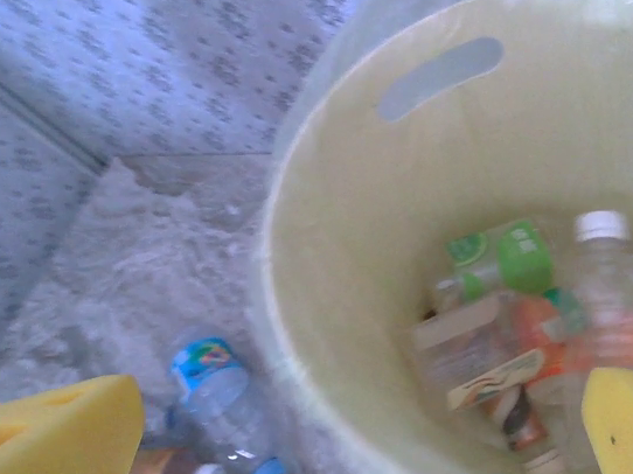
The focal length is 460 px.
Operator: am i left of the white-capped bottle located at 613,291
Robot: yes
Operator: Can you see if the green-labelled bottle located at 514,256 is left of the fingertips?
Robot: no
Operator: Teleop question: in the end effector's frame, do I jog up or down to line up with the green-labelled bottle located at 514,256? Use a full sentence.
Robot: For pointing at the green-labelled bottle located at 514,256, the required vertical shift in the tool frame is down.
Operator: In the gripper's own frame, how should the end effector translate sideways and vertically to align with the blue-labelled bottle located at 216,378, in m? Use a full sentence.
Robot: In the gripper's frame, pointing the fingers straight at the blue-labelled bottle located at 216,378 calls for a shift of 0.144 meters left and 0.271 meters down.
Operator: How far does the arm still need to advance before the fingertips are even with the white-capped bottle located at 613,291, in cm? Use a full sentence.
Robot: Depth-wise, along the approach, the white-capped bottle located at 613,291 lies in front of the fingers by 19.9 centimeters.
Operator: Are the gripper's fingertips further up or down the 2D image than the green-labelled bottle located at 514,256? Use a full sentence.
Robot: The gripper's fingertips are further down in the 2D image.
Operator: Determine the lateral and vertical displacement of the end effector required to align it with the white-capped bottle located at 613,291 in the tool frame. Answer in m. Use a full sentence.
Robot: To line the gripper up with the white-capped bottle located at 613,291 in its own frame, it should move 0.181 meters right and 0.110 meters down.
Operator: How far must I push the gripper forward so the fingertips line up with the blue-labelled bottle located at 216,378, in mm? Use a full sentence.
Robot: Along the gripper's pointing direction, the blue-labelled bottle located at 216,378 lies ahead of the fingertips by 282 millimeters.
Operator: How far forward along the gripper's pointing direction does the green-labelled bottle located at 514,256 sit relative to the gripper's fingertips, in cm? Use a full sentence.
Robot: Along where the gripper points, the separation between its tips and the green-labelled bottle located at 514,256 is 24.9 centimeters.
